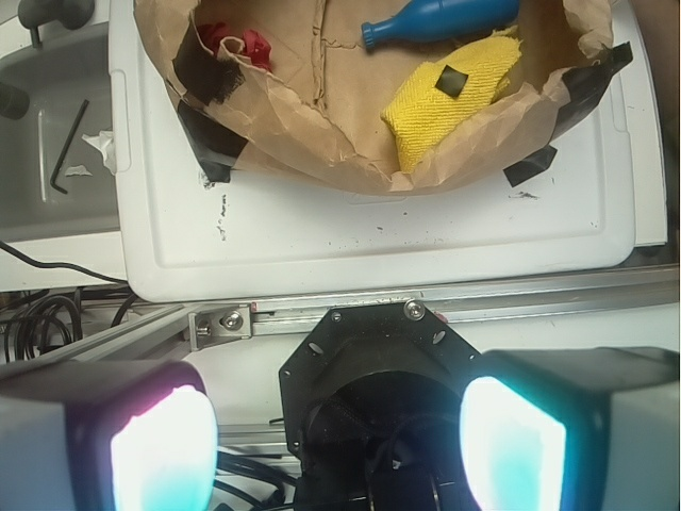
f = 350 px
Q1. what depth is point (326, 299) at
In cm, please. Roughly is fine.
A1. 28

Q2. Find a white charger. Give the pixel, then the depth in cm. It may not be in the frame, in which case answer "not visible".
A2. not visible

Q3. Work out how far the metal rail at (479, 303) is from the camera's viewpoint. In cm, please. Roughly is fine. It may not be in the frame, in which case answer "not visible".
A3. 27

